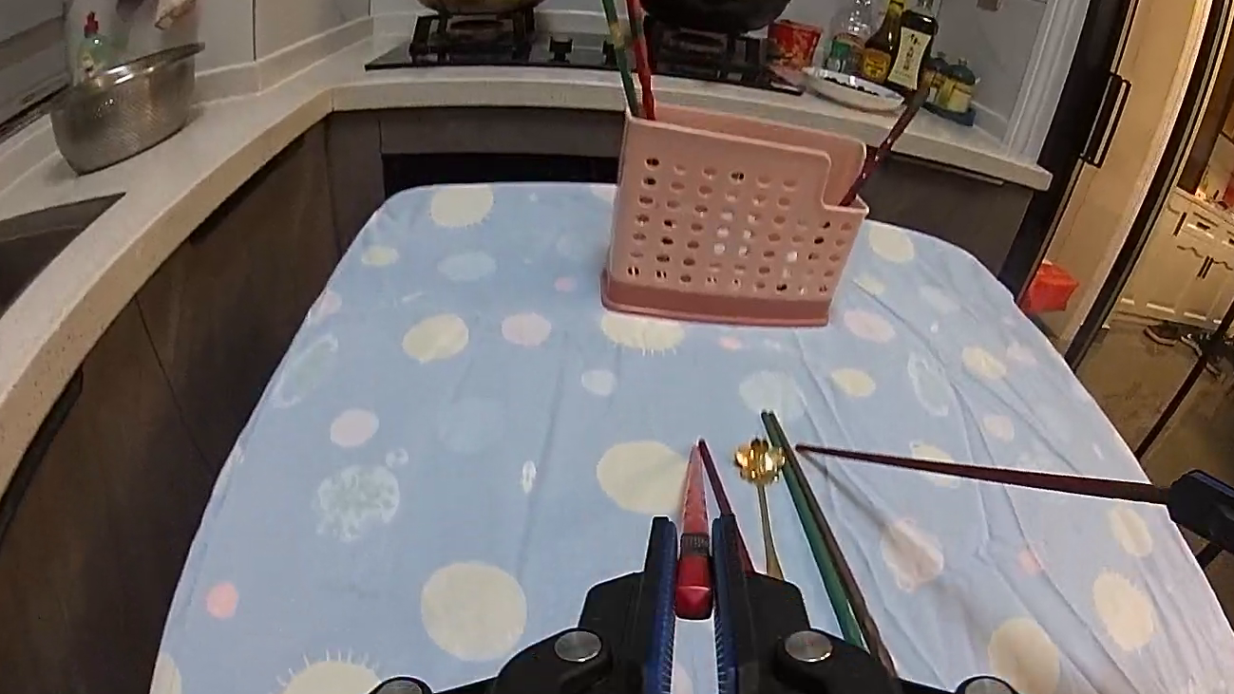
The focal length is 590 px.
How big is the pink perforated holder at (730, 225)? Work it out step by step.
Physical size ~ 15.8 cm
Edge pixels: (723, 322), (753, 119)
Apparent size = sqrt((753 - 723)**2 + (322 - 119)**2) = 205 px
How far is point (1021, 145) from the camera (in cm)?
104.0
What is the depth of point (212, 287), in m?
0.47
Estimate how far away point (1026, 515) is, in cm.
34.2
